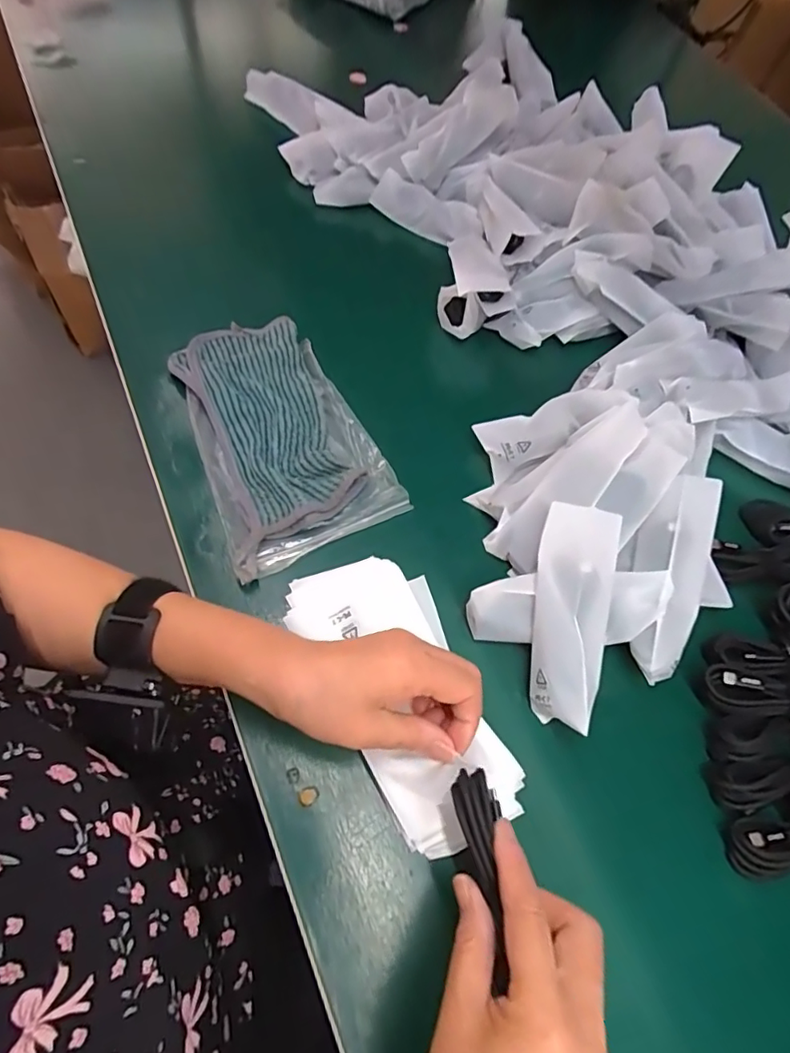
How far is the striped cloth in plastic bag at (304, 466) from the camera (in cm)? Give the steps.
Edge pixels: (216, 329), (320, 548)
True size ≈ 20.6 cm
Size in pixels = √((320 - 216)² + (548 - 329)²) = 242 px
Focal length ≈ 550 px
Distance = focal length · true size / size in pixels = 550 · 20.6 / 242 = 46.8 cm
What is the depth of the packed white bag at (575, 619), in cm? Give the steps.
Edge pixels: (577, 505), (546, 723)
True size ≈ 15.3 cm
Size in pixels = √((577 - 546)² + (723 - 505)²) = 220 px
Distance = focal length · true size / size in pixels = 550 · 15.3 / 220 = 38.2 cm
